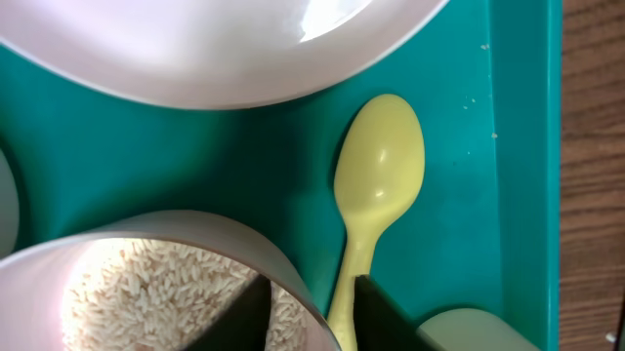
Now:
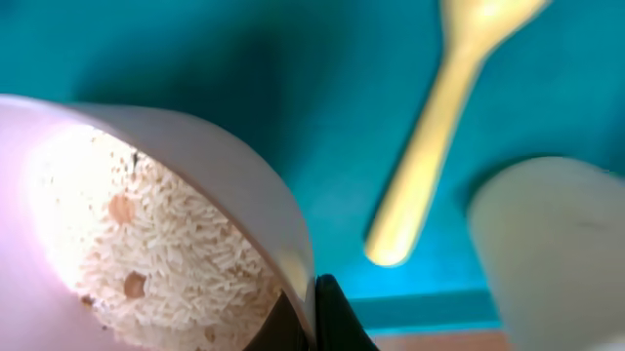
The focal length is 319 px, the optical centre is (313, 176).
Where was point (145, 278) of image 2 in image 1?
out of view
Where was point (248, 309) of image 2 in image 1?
out of view
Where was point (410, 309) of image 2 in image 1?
out of view
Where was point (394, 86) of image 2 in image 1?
[312, 256]
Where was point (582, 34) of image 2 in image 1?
[465, 206]
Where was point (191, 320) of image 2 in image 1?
out of view
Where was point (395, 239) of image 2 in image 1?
out of view
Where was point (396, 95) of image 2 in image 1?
[316, 264]
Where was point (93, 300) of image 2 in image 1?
out of view
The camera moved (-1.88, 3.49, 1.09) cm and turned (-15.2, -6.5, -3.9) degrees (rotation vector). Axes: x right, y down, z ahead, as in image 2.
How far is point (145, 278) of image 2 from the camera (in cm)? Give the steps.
Same point in image 1: out of view, so can't triangulate
Estimated depth ≈ 13.4 cm
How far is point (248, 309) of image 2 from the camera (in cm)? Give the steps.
Same point in image 1: out of view, so can't triangulate
Estimated depth ≈ 13.2 cm
